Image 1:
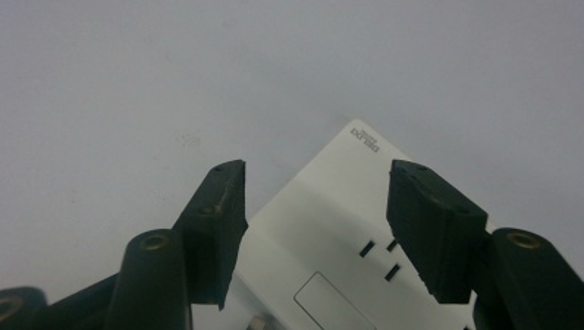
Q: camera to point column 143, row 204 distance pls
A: Roughly 16.0 centimeters.
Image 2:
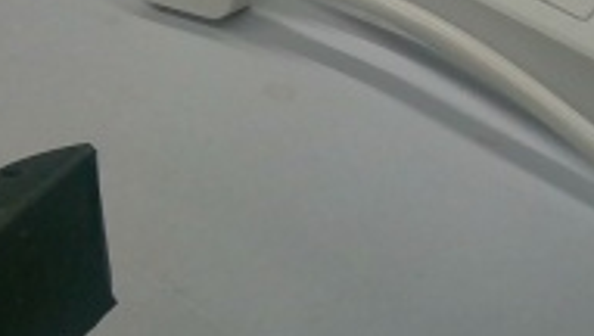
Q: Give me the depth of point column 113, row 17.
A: Roughly 21.3 centimeters.
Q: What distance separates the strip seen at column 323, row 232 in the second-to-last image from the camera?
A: Roughly 12.7 centimeters.
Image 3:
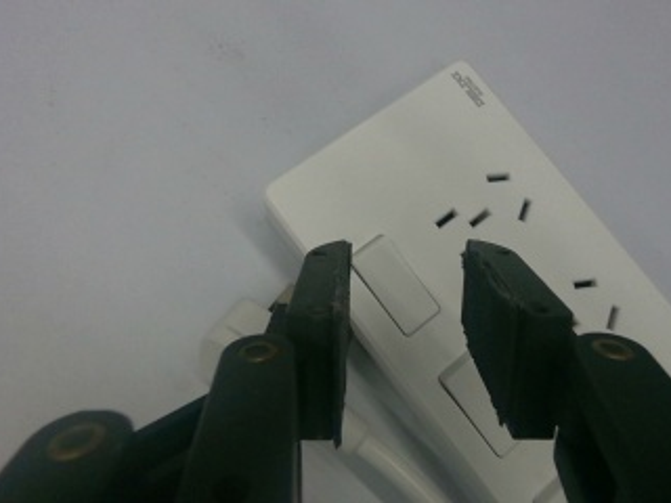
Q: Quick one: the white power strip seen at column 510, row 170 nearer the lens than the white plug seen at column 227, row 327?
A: Nope.
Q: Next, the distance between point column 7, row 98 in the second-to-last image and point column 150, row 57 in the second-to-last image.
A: Roughly 4.0 centimeters.
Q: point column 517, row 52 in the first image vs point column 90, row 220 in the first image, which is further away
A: Point column 517, row 52 in the first image.
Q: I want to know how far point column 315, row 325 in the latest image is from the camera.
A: Roughly 7.3 centimeters.
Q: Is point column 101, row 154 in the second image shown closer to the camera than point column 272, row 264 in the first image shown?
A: Nope.
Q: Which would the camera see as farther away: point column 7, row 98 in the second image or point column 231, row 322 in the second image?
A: Point column 7, row 98 in the second image.
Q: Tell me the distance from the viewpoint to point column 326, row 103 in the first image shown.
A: Roughly 17.6 centimeters.
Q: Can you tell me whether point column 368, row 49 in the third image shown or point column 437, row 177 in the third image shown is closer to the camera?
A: Point column 437, row 177 in the third image shown.
